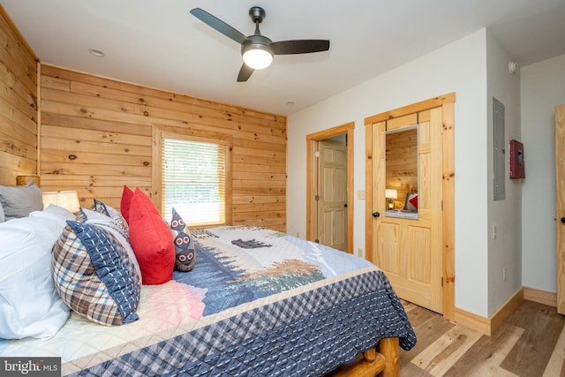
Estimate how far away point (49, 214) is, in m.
1.371
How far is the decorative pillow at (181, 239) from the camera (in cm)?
142.6
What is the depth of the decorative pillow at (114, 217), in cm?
161.0
